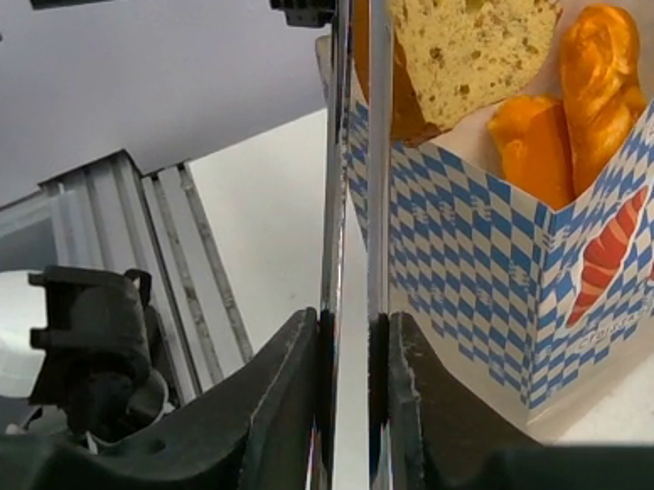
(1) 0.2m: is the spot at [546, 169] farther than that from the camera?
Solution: yep
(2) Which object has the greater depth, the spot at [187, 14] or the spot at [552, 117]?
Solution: the spot at [187, 14]
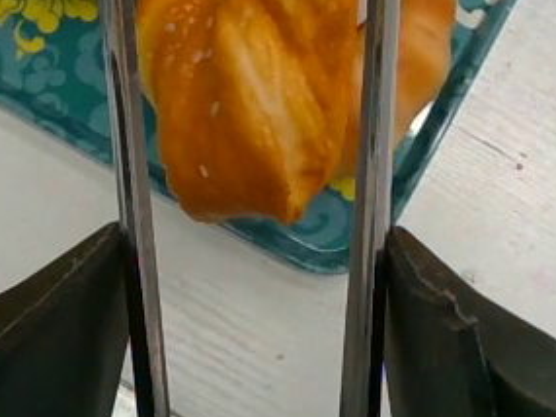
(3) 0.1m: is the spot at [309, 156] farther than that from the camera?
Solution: yep
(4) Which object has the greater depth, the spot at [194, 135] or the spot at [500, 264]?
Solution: the spot at [500, 264]
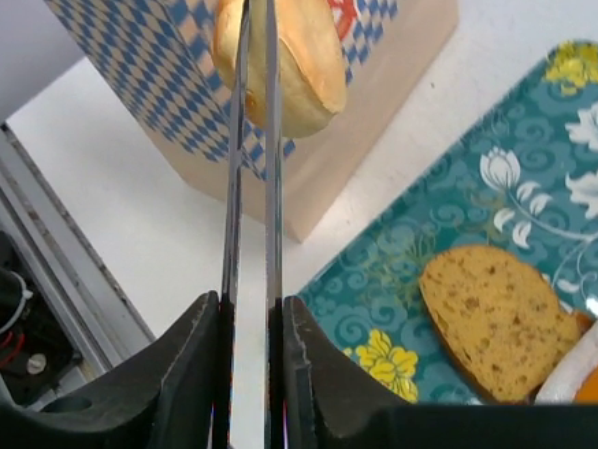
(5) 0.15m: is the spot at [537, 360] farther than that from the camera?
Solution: yep
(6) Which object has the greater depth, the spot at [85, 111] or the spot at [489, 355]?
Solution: the spot at [85, 111]
